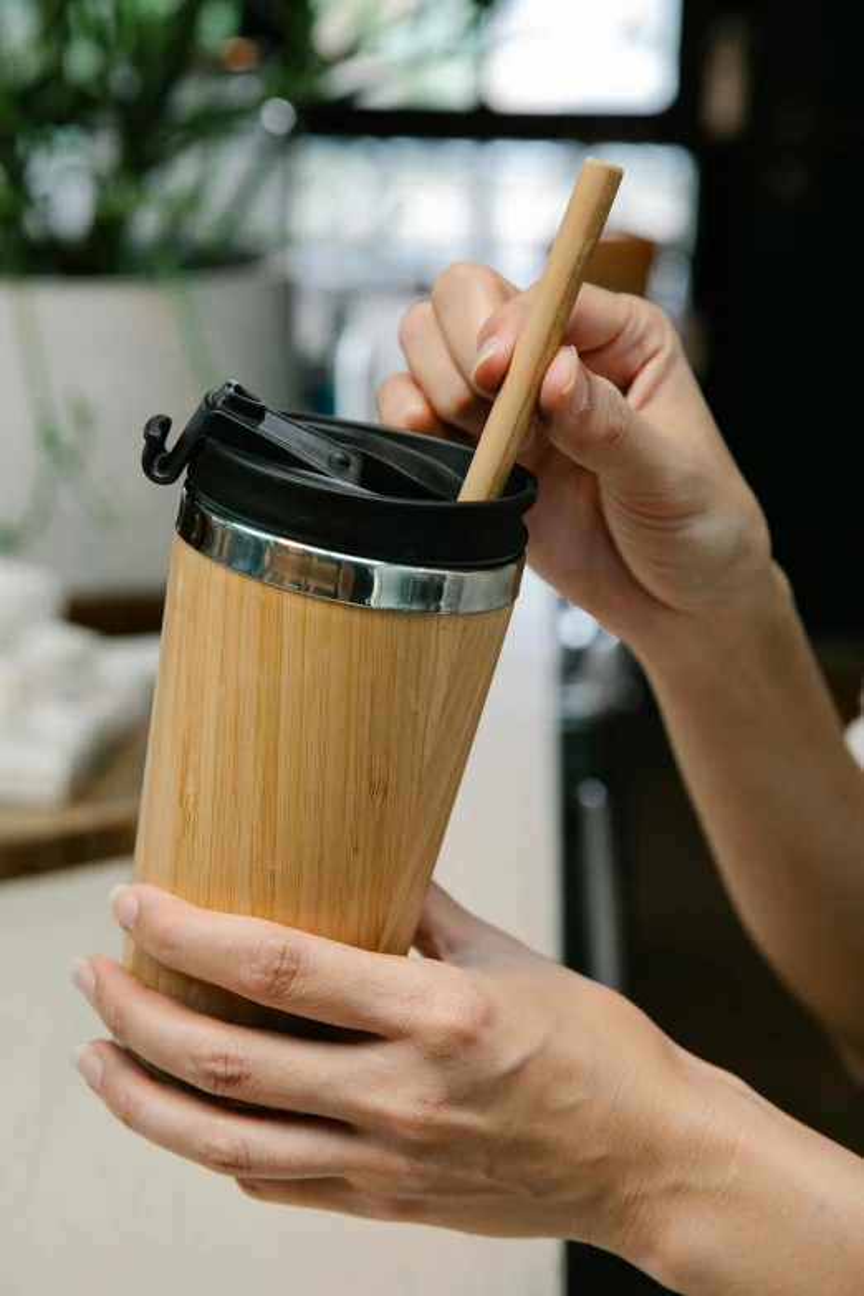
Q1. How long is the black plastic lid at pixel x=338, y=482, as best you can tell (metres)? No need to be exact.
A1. Around 0.09 m, longest side.

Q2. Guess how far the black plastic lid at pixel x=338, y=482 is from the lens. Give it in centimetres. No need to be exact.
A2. 55 cm or so.

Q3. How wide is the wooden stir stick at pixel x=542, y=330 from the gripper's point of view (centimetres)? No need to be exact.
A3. Somewhere near 1 cm.

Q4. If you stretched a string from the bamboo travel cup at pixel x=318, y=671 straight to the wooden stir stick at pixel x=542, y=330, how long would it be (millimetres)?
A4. About 109 mm, straight-line.

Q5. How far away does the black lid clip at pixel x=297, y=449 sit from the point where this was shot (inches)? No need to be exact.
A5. Looks like 22 in.

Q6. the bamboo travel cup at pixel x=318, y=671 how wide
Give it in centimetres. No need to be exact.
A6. Looks like 8 cm.

